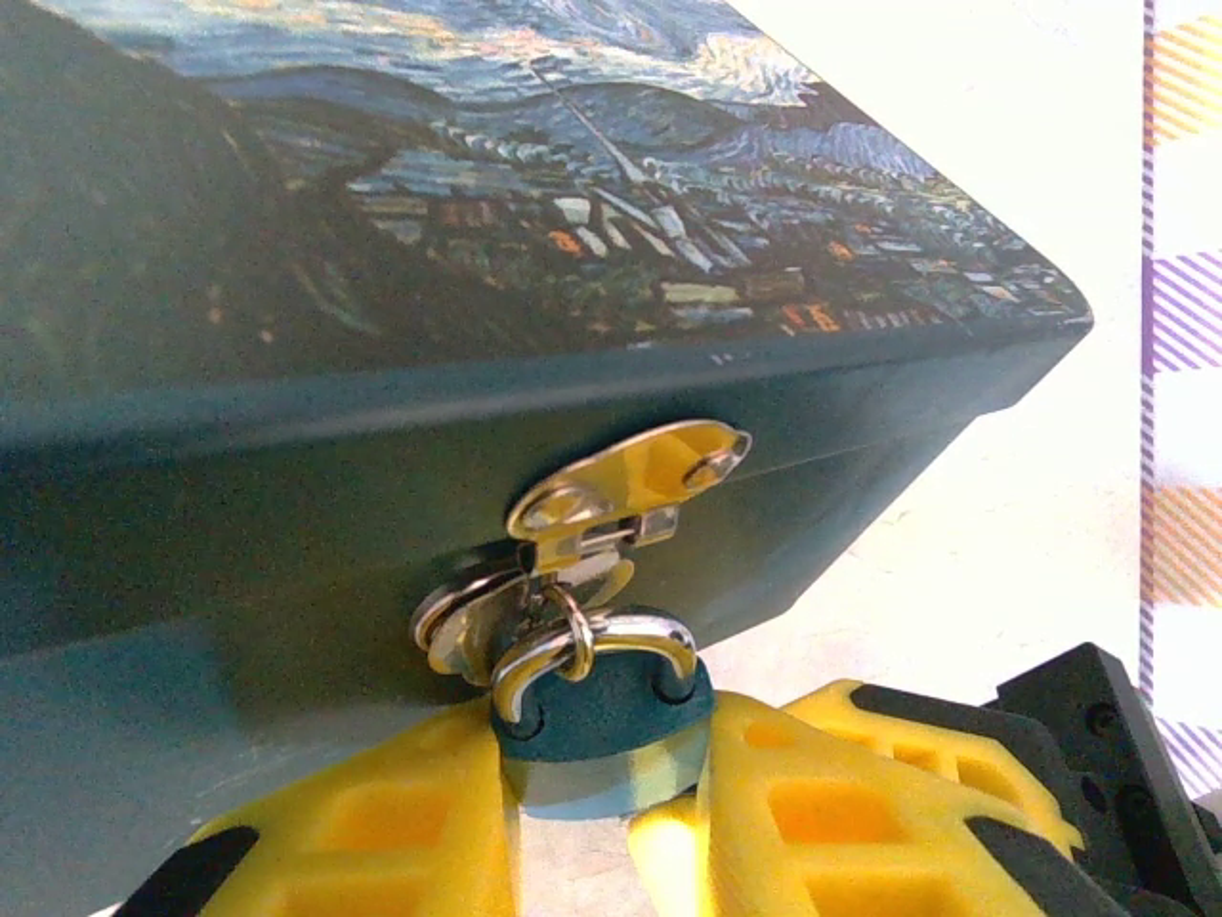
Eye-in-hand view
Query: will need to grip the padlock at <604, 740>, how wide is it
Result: around 2.4 centimetres
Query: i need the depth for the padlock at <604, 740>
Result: around 7.6 centimetres
